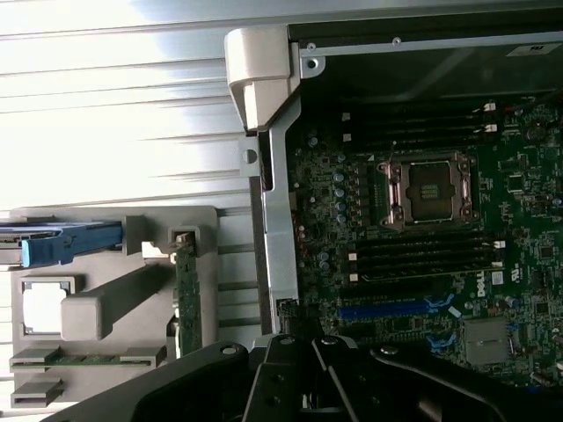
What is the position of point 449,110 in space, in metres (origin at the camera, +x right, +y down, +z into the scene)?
(0.170, -0.106, 0.346)

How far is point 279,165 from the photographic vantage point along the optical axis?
215 millimetres

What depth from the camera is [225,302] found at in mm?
372

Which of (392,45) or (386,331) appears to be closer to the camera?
(392,45)

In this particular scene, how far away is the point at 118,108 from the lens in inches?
14.36

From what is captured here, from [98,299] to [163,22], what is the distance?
292 millimetres

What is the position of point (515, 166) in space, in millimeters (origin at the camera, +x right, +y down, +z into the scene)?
(242, -50, 352)

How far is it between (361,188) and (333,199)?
0.094ft

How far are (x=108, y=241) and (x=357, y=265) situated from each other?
23.1cm

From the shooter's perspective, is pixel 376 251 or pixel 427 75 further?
pixel 376 251

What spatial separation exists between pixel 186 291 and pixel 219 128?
0.561 ft

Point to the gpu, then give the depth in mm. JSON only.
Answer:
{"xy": [187, 294], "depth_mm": 306}

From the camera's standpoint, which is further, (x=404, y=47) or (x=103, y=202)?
(x=103, y=202)

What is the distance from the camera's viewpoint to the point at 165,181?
367 millimetres

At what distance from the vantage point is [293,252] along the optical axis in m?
0.201

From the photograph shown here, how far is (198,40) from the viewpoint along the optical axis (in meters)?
0.362

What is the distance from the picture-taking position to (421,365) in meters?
0.095

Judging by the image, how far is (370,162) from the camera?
349 mm
